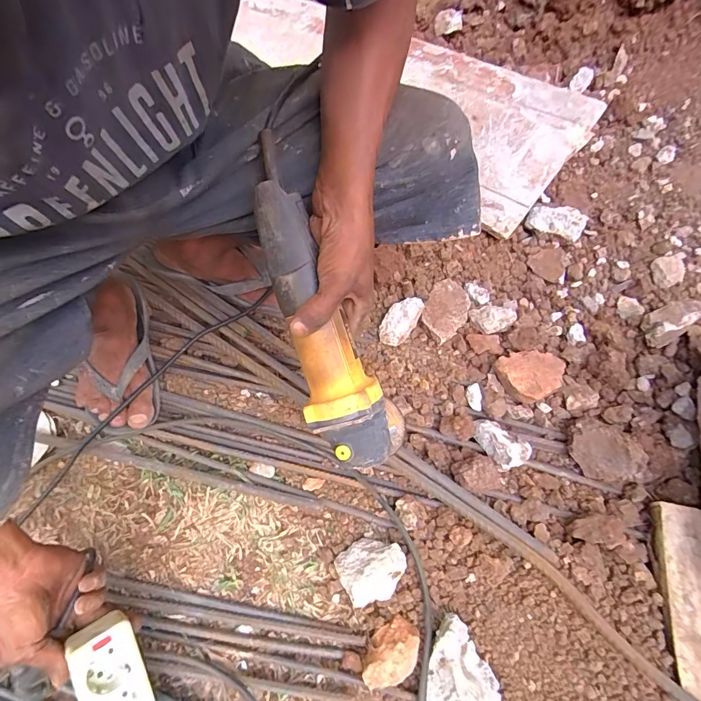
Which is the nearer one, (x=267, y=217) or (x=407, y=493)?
(x=267, y=217)

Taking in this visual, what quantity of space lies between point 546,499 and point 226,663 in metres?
0.44

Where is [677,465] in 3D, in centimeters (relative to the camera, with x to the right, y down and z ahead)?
(42.6, 15.1, 52.0)

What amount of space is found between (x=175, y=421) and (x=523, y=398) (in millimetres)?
501

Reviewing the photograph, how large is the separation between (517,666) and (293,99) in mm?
634

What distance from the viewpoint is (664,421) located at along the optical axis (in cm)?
52.8

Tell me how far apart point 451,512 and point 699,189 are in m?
0.63

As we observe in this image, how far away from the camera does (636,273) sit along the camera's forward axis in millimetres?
594

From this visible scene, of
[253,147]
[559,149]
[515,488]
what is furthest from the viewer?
[559,149]

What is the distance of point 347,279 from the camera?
324 millimetres

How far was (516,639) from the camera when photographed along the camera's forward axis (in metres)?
0.44

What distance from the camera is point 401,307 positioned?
62.0cm

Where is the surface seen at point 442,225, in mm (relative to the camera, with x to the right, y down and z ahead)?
(91, -124, 396)

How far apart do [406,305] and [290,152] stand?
0.31 m

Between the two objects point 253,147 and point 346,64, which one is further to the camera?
point 253,147

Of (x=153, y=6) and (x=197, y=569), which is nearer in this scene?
(x=153, y=6)

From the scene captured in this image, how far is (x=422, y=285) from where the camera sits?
652mm

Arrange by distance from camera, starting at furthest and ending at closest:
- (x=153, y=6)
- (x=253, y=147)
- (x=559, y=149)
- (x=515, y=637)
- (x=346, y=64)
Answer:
(x=559, y=149) > (x=515, y=637) > (x=253, y=147) > (x=346, y=64) > (x=153, y=6)

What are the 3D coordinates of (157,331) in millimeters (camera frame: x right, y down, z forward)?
(-304, -28, 601)

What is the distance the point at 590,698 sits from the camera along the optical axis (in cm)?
41.2

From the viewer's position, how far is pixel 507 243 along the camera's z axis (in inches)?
26.11

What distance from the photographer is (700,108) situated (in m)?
0.65

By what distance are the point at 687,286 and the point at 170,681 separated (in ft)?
2.71
